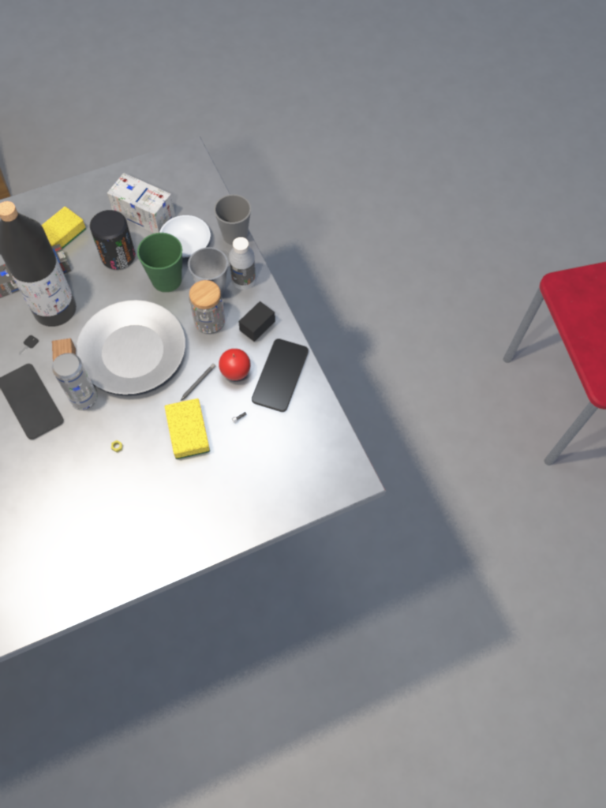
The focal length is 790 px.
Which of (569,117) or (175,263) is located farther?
(569,117)

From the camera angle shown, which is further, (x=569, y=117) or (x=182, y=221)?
(x=569, y=117)

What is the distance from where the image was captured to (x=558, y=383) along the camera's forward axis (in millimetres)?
2629

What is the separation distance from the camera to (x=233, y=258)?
1562mm

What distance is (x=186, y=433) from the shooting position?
1.47 metres

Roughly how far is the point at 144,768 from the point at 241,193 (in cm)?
196.7

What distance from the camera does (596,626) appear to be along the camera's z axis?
228.3cm

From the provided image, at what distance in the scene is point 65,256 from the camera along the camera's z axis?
1672 millimetres

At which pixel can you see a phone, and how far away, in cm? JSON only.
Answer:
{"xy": [30, 402], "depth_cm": 151.2}

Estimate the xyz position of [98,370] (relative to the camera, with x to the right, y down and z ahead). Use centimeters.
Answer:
(-40.0, -6.6, 154.2)

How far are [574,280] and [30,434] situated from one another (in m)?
1.56

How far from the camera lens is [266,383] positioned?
1538 mm

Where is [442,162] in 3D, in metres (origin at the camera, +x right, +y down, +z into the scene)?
(0.537, -0.933, 3.041)

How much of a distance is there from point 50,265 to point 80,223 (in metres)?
0.26

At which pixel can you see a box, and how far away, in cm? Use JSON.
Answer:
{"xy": [256, 321], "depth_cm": 156.5}

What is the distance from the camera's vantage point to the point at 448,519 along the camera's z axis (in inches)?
95.12

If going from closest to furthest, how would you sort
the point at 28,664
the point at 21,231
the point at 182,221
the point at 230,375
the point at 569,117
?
the point at 21,231 < the point at 230,375 < the point at 182,221 < the point at 28,664 < the point at 569,117

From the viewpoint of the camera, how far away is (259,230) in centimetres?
288.2

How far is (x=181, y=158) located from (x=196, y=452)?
2.396 feet
